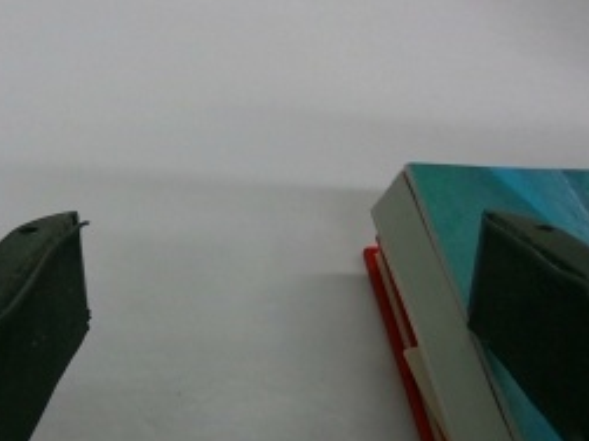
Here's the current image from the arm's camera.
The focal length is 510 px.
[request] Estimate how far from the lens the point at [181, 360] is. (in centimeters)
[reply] 13.3 centimeters
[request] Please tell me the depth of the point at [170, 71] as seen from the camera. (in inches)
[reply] 7.8 inches
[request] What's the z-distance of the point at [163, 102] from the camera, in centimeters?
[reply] 18.7 centimeters
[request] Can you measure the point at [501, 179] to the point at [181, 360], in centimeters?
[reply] 9.5 centimeters
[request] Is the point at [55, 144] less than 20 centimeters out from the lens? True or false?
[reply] True
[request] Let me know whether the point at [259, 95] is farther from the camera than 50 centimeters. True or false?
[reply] False
